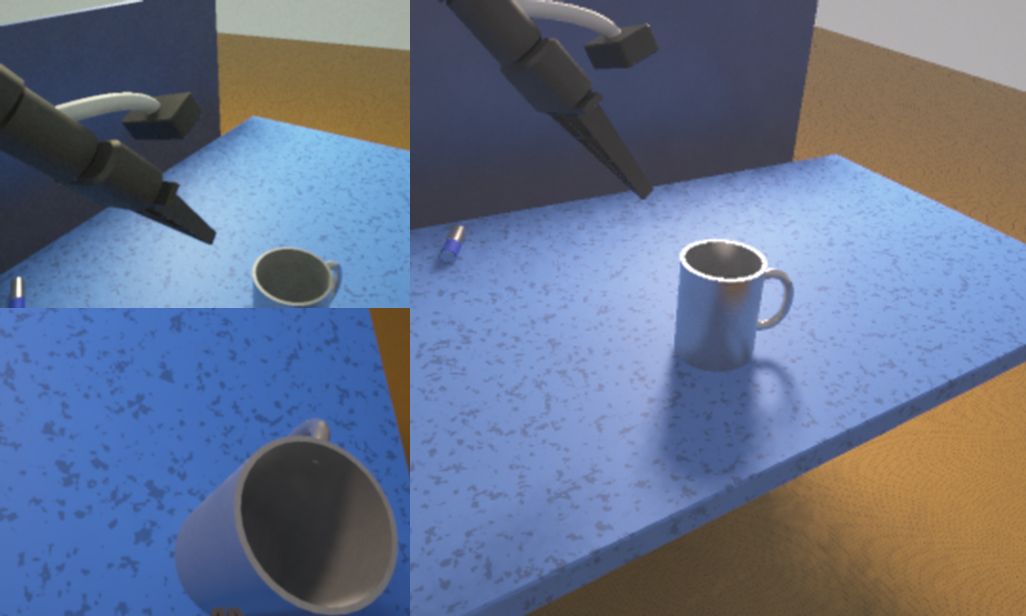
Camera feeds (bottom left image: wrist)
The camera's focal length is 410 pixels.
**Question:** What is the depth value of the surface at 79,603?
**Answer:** 23.6 centimeters

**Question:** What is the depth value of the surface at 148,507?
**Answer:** 27.1 centimeters

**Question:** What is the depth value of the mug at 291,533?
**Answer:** 27.7 centimeters

